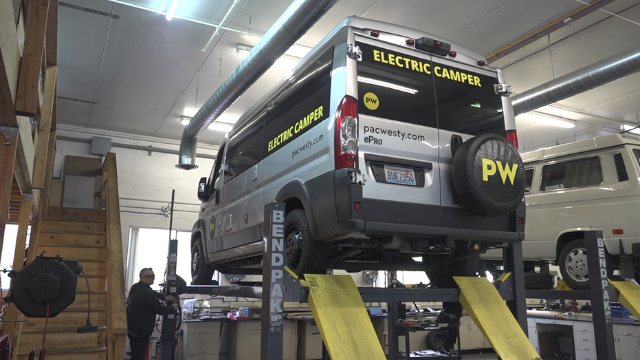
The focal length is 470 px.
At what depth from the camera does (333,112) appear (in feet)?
11.8

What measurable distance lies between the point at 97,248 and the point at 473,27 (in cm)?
785

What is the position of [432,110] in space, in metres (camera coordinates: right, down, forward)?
(0.95, -0.58, 3.98)

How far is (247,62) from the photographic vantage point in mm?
7883

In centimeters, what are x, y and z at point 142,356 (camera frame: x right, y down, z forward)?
(-294, 291, 784)

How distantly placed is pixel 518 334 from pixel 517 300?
450mm

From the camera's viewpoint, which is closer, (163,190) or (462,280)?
(462,280)

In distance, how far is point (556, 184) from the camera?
23.5 ft

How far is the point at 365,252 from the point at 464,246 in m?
0.89

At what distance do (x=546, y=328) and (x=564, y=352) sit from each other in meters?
0.61

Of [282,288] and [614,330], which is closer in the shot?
[282,288]

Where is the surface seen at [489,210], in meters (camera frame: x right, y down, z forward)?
(1.34, 0.24, 3.72)

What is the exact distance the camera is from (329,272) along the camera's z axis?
4.67 m

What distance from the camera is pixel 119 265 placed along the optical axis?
284 inches

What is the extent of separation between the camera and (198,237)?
304 inches

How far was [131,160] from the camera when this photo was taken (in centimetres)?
1394

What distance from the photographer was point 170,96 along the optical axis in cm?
1155

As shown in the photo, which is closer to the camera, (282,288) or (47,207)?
(282,288)

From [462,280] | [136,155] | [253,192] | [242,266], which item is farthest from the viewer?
[136,155]

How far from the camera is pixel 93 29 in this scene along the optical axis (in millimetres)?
8594

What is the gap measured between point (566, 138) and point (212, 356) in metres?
11.9

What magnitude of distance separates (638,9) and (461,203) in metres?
6.79

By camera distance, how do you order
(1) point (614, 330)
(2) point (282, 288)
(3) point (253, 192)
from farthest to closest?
(1) point (614, 330), (3) point (253, 192), (2) point (282, 288)
